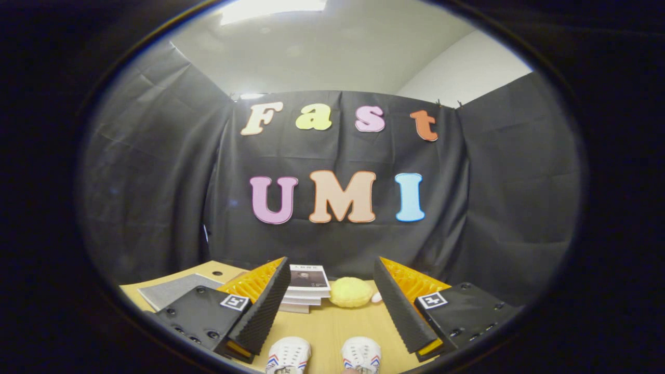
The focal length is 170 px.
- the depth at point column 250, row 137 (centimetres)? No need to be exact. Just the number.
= 104
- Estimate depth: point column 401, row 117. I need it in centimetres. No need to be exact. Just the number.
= 104
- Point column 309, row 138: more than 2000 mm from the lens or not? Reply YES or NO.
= NO
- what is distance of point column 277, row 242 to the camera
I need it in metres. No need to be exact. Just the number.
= 0.93
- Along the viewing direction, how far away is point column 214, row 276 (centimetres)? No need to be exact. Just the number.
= 56
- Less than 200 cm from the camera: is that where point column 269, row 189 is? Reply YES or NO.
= YES
